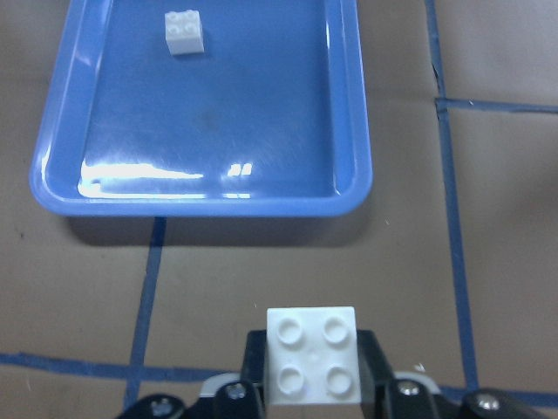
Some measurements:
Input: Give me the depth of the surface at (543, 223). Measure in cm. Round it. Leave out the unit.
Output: 33
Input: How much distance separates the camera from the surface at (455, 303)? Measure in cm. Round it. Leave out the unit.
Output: 30
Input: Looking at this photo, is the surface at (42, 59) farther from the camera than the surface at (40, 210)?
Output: yep
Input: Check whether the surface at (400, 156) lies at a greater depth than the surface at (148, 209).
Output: yep
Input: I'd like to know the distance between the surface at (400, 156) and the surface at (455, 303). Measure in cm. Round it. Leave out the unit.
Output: 13
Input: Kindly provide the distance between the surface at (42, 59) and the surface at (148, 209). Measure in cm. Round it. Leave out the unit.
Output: 21
